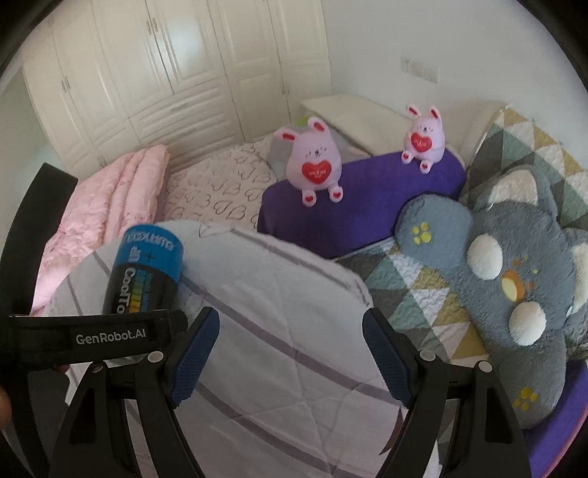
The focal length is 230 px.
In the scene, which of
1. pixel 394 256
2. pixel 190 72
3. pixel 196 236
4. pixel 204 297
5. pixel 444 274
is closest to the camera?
pixel 204 297

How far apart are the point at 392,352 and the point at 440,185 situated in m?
0.562

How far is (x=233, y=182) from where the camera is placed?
1.035 metres

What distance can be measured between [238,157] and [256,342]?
122.6cm

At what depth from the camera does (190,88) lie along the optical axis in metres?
1.193

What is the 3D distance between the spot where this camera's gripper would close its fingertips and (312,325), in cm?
3.4

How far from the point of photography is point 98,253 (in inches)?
9.77

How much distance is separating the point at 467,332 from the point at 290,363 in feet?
1.665

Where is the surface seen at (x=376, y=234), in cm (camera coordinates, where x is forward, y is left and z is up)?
(54.7, -22.1, 4.7)

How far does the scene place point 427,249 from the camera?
1.516 ft

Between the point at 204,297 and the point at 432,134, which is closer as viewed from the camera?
the point at 204,297

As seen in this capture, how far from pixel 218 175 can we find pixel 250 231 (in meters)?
1.016

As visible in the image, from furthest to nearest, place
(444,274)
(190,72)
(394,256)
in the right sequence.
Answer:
1. (190,72)
2. (394,256)
3. (444,274)

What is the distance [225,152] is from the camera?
126.1 cm

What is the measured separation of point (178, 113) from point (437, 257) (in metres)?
1.774

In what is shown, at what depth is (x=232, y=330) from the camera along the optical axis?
16.0 centimetres

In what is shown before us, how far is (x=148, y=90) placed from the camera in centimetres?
107.4

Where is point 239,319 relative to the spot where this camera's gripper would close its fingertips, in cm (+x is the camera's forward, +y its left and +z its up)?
(3.5, 4.0, -1.4)

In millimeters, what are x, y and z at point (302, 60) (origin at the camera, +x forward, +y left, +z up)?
(1247, -93, 1432)

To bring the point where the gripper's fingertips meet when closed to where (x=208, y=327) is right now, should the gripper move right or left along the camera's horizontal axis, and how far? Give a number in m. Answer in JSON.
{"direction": "left", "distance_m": 0.040}

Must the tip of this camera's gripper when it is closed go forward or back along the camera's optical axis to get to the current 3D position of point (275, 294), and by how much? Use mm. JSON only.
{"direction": "forward", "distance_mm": 45}

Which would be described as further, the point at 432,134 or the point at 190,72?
the point at 190,72

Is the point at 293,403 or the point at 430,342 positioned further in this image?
the point at 430,342

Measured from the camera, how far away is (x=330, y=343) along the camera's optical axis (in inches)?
5.74

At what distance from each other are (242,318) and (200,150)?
178.2 centimetres

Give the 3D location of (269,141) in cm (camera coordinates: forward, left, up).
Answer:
(123.1, 11.8, 65.8)

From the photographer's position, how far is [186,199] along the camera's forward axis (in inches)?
40.81
